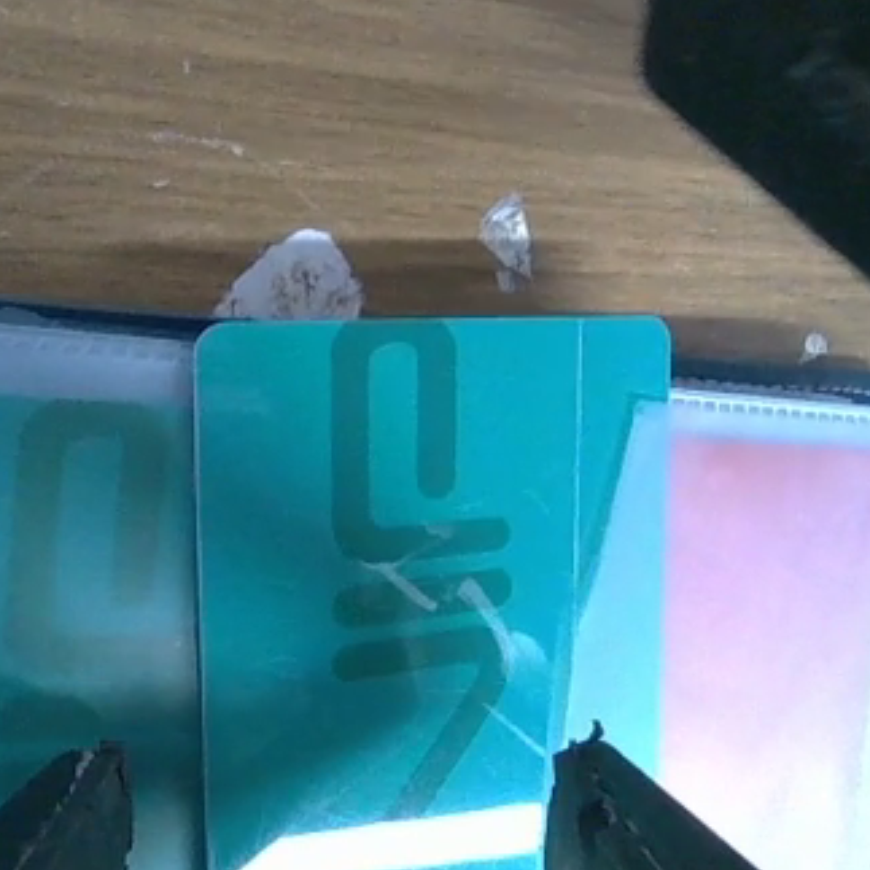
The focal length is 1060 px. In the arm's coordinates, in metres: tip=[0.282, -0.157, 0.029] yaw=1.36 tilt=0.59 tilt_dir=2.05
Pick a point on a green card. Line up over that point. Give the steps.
Green card: pixel (399, 585)
Going straight down, the gripper lands at: (300, 783)
Error right in the image ≈ 0.011 m
Error up in the image ≈ 0.018 m
Image right, in the arm's axes = (cos(yaw), sin(yaw)) = (cos(1.36), sin(1.36)) = (0.209, 0.978)
Image up, in the arm's axes = (-sin(yaw), cos(yaw)) = (-0.978, 0.209)
Move = error right × image right + error up × image up = 0.011 × (0.209, 0.978) + 0.018 × (-0.978, 0.209) = (-0.015, 0.015) m
New position = tip + move = (0.282, -0.157) + (-0.015, 0.015) = (0.267, -0.142) m
Length of the move = √((-0.015)² + 0.015²) = 0.021 m
Already lined up (within 0.02 m)? 0.021 ≥ 0.02, so no
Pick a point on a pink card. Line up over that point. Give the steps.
Pink card: pixel (777, 612)
Going straight down, the gripper lands at: (300, 783)
Error right in the image ≈ 0.061 m
Error up in the image ≈ 0.009 m
Image right, in the arm's axes = (cos(yaw), sin(yaw)) = (cos(1.36), sin(1.36)) = (0.209, 0.978)
Image up, in the arm's axes = (-sin(yaw), cos(yaw)) = (-0.978, 0.209)
Move = error right × image right + error up × image up = 0.061 × (0.209, 0.978) + 0.009 × (-0.978, 0.209) = (0.004, 0.062) m
New position = tip + move = (0.282, -0.157) + (0.004, 0.062) = (0.286, -0.095) m
Length of the move = √(0.004² + 0.062²) = 0.062 m
Already lined up (within 0.02 m)? 0.062 ≥ 0.02, so no
